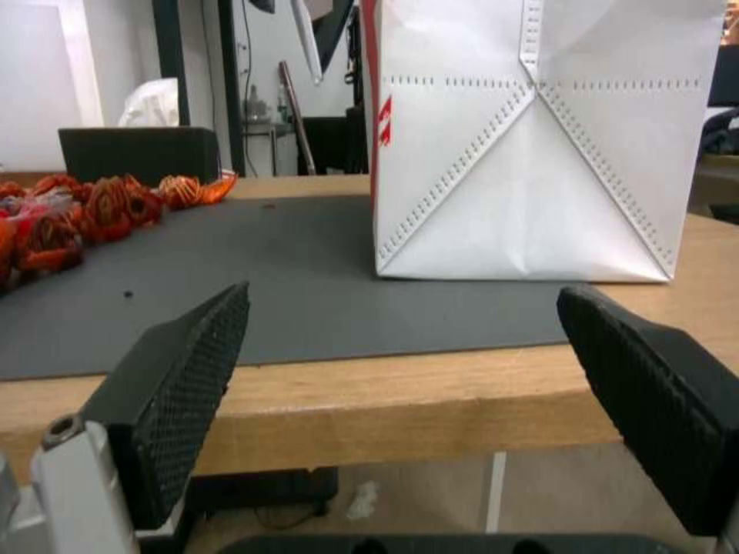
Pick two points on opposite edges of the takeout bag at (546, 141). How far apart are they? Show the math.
Actual size ≈ 19.2 cm
Opposite edges: (373, 141), (698, 141)
Apparent size = 698 - 373 = 325 px
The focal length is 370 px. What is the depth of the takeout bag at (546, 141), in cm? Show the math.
Distance from the camera = focal length * actual size / apparent size = 370 * 19.2 / 325 = 21.9 cm
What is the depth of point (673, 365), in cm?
7.7
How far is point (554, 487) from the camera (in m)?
1.196
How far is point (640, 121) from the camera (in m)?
0.220
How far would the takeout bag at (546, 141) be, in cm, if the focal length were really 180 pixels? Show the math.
Distance from the camera = focal length * actual size / apparent size = 180 * 19.2 / 325 = 10.6 cm
